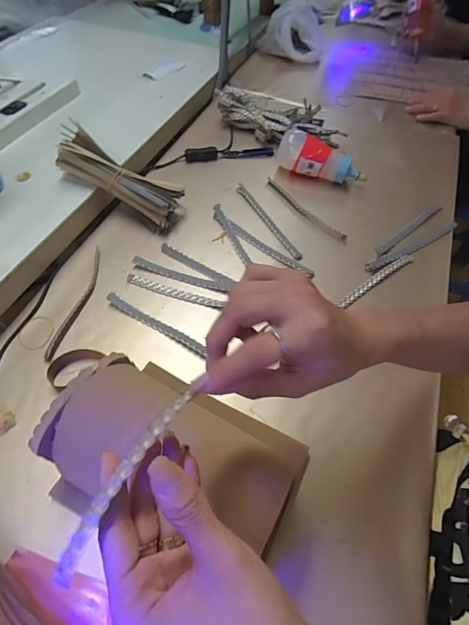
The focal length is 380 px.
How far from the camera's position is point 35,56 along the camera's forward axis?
0.90m

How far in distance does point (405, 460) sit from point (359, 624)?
15.5 centimetres

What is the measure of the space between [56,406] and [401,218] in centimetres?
56.8

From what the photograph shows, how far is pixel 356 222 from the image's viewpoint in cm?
60.2

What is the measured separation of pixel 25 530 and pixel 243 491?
228mm

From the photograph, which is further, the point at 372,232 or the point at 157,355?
the point at 372,232

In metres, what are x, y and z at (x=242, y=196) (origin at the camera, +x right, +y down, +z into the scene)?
(0.014, -0.198, 0.640)

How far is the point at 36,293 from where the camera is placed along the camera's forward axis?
0.53 m

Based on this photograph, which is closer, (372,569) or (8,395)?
(372,569)

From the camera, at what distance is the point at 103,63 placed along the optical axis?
92.6 centimetres

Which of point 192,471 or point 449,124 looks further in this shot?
point 449,124

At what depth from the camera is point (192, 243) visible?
568 millimetres

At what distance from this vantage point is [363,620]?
32.3 centimetres

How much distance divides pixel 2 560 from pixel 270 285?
1.132 ft

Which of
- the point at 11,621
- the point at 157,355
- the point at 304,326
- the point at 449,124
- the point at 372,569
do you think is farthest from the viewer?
the point at 449,124

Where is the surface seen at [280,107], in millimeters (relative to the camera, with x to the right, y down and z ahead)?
(105, -466, 853)

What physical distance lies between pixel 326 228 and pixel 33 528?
1.730ft

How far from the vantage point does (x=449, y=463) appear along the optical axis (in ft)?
1.38

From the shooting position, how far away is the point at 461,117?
80.3 centimetres

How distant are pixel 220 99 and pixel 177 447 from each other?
723mm

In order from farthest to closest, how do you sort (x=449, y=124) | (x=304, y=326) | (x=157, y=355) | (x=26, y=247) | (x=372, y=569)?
(x=449, y=124) → (x=26, y=247) → (x=157, y=355) → (x=372, y=569) → (x=304, y=326)

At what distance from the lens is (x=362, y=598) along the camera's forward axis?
1.096 feet

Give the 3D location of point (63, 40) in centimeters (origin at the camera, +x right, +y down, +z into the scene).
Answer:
(-41.9, -66.4, 91.8)
